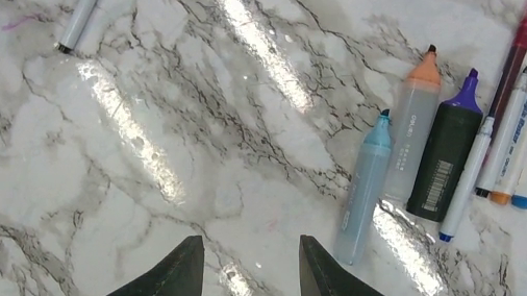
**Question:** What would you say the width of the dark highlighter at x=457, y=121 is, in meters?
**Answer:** 0.03 meters.

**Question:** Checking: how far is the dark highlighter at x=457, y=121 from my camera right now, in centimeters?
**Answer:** 25 centimeters.

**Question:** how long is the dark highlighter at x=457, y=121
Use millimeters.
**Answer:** 98 millimeters.

